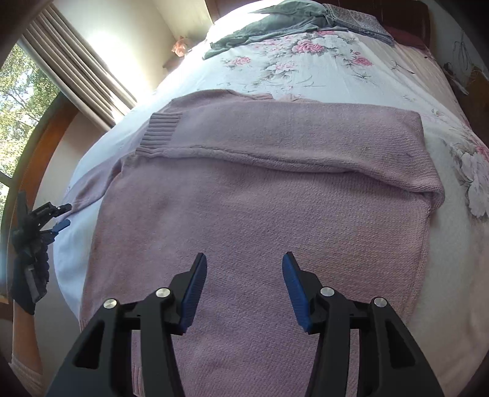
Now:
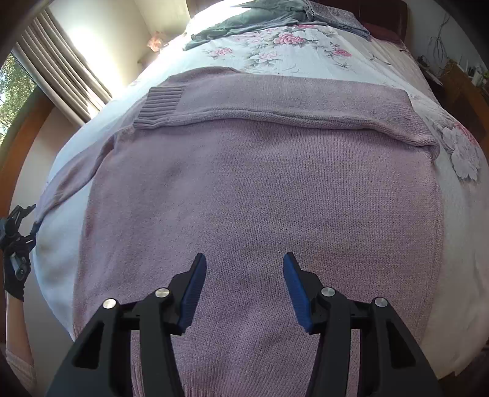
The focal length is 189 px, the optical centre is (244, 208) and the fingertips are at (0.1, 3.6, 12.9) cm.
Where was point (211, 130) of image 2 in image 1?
[194, 168]
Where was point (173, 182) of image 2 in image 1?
[161, 215]
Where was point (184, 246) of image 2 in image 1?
[163, 274]
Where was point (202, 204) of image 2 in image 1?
[178, 241]
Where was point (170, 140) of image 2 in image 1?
[164, 172]
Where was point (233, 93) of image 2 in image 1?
[217, 128]
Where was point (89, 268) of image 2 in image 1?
[95, 276]
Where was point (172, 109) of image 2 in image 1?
[168, 139]
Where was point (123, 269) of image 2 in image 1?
[120, 282]
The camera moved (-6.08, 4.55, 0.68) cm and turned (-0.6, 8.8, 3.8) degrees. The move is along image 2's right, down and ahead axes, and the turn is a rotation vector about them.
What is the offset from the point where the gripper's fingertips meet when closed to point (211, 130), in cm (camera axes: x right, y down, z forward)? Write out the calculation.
Same point in image 1: (194, 168)
Lens distortion: small
With the camera's turn undone = (194, 168) rotated by (0.6, -8.8, -3.8) degrees = (158, 168)
Disparity in x = 158 − 211 = -53 px
Pixels from centre = 158 − 244 = -86 px
Depth = (focal length × move right − pixels from centre × move ahead) ÷ disparity = (189 × (-6.08) − (-86) × 0.68) ÷ (-53) = (-1149.12 − (-58.48)) ÷ (-53) = -1090.64 ÷ (-53) = 20.6 cm
Right of the camera ≈ -3.9 cm
Down from the camera ≈ -9.1 cm
Offset = (right, down, depth) − fingertips = (-3.9, -9.1, 20.6) − (0.1, 3.6, 12.9) = (-4.0, -12.7, 7.7) cm
Between the fingers? no
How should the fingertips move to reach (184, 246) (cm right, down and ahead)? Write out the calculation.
Same point in image 1: (163, 274)
Lens distortion: too large to triangulate
Depth by eye ≈ 17.2 cm
Right of the camera ≈ -5.8 cm
Down from the camera ≈ 3.7 cm
Offset = (right, down, depth) − fingertips = (-5.8, 3.7, 17.2) − (0.1, 3.6, 12.9) = (-5.9, 0.1, 4.3) cm
Between the fingers? no
